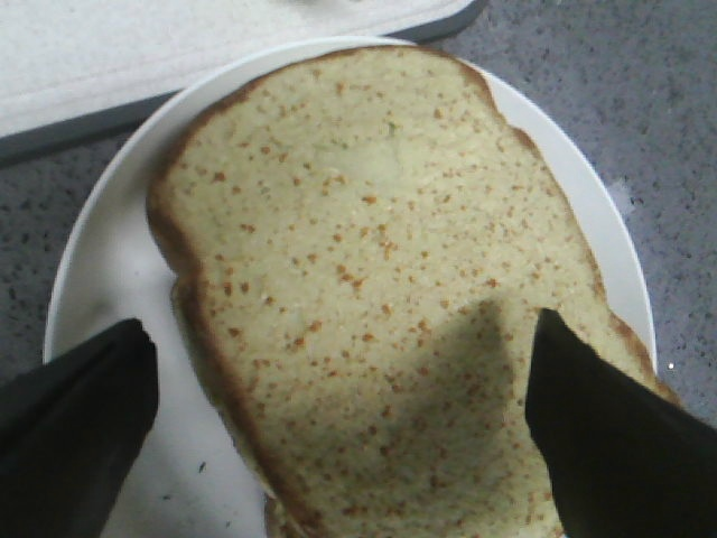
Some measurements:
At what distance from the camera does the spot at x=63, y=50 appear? 146 mm
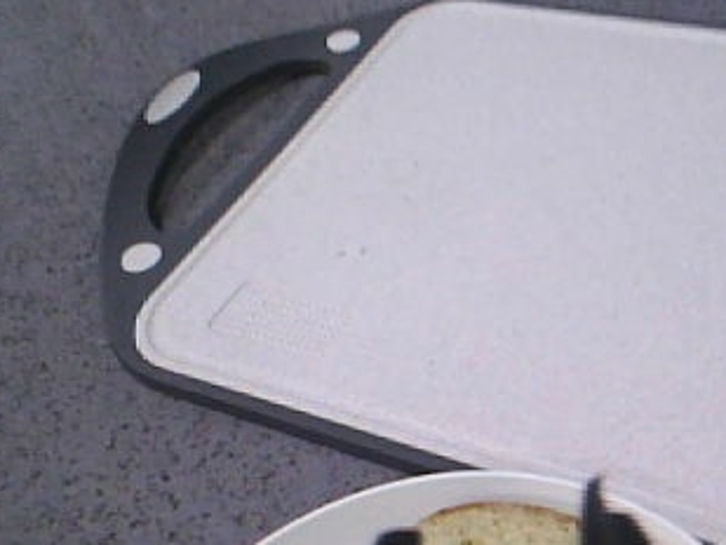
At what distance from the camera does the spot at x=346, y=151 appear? 482 mm
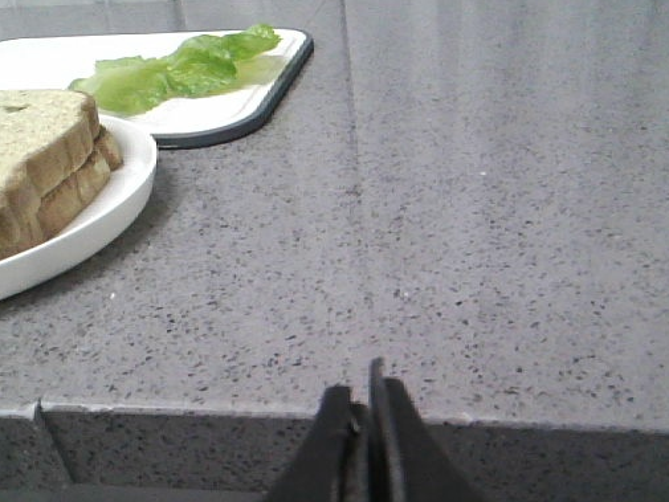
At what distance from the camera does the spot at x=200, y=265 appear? 274 mm
